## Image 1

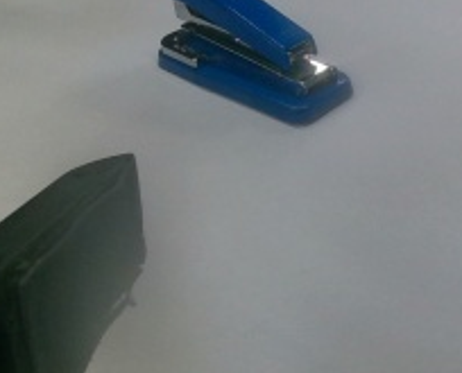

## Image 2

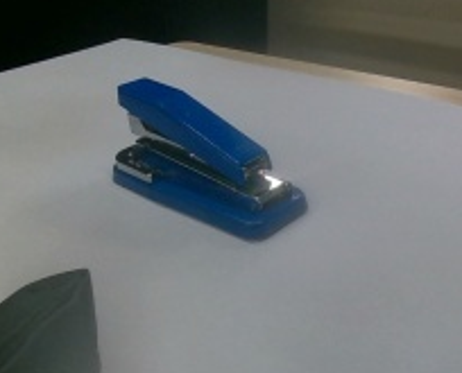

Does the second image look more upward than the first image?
yes
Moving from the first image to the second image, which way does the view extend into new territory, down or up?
up
